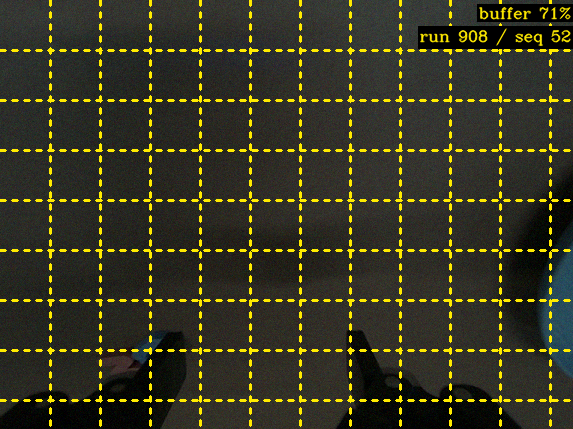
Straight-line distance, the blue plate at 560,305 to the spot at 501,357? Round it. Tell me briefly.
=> 6 centimetres
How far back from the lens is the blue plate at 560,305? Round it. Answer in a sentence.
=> It's roughly 22 centimetres from the lens.
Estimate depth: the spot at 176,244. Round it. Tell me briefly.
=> 21 centimetres from the camera.
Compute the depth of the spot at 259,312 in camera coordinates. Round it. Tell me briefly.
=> Close to 23 centimetres.
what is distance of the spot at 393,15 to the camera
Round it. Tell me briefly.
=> Roughly 15 centimetres from the viewpoint.
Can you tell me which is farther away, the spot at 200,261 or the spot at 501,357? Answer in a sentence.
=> The spot at 501,357 sits farther back.
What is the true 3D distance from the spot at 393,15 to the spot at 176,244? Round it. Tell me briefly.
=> approx 17 centimetres
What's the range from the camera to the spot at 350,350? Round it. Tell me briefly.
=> Depth: 14 centimetres.
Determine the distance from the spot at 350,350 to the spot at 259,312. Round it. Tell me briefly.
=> About 10 centimetres apart.
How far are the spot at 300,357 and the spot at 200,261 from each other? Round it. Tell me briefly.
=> roughly 11 centimetres
